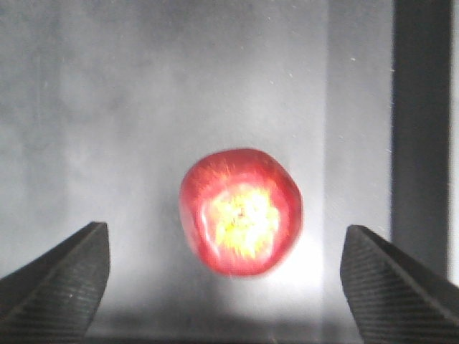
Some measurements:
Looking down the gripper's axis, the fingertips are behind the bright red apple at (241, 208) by six centimetres.
